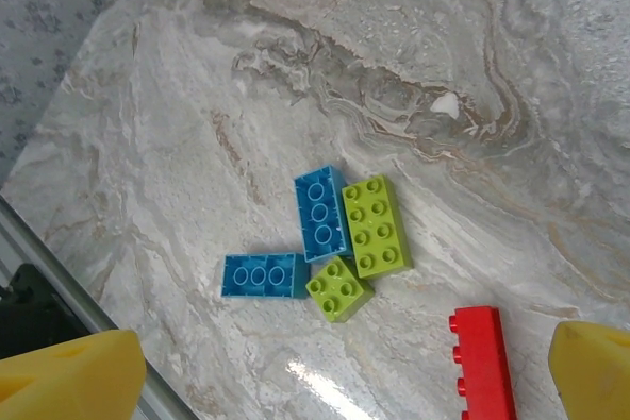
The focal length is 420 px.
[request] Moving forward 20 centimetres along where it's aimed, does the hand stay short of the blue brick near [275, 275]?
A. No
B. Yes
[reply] A
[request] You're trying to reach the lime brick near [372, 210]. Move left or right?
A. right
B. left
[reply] A
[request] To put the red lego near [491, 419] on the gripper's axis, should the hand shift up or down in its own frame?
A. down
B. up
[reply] A
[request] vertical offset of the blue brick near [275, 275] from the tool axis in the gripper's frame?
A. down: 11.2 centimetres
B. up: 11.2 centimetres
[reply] A
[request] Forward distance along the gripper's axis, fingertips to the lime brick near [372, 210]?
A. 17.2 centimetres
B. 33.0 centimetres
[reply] A
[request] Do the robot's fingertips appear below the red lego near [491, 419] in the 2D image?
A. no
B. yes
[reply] A
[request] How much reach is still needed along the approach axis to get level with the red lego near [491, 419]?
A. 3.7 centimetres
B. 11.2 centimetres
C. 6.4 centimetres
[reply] C
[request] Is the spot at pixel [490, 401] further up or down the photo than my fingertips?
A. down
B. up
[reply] A
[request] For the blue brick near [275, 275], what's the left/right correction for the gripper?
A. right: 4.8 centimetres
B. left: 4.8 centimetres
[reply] B
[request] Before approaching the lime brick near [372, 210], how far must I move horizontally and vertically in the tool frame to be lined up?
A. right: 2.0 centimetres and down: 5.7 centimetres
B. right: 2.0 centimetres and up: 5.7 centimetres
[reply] A
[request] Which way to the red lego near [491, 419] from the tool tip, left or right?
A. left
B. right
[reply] B
